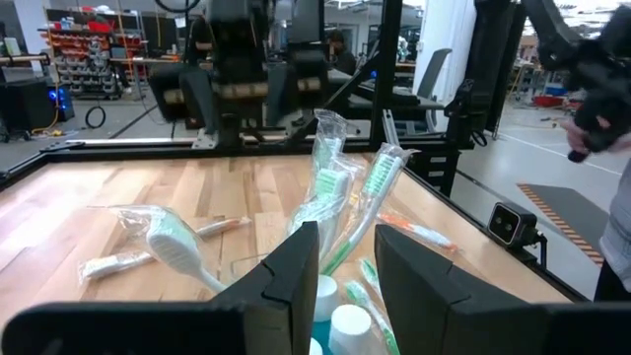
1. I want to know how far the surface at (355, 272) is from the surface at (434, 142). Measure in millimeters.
485 mm or so.
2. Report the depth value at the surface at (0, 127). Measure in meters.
I'd estimate 2.493 m.
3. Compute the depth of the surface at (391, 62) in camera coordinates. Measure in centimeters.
I'd estimate 70.2 cm.
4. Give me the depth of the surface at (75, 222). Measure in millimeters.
The camera is 338 mm from the surface at (75, 222).
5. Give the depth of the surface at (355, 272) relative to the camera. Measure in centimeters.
It's roughly 30.6 cm from the lens.
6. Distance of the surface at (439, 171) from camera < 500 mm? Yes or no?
no
